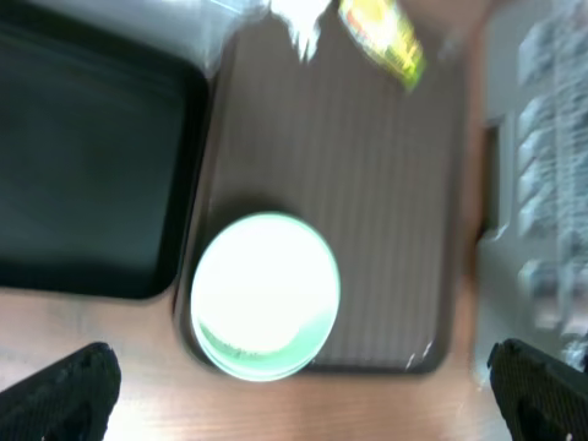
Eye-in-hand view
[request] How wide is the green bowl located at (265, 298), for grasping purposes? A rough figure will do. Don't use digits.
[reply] twelve centimetres
